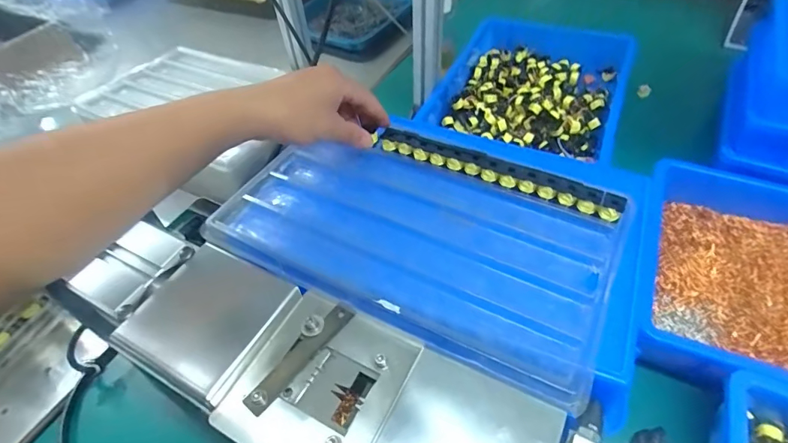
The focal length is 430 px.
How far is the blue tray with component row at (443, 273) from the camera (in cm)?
37.1
